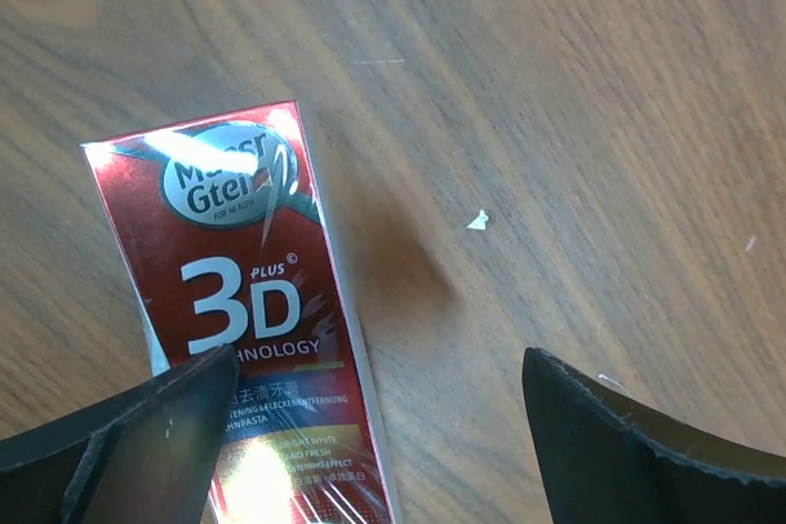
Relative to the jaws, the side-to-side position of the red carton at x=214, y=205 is 40mm to the left.
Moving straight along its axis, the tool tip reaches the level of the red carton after 19mm.
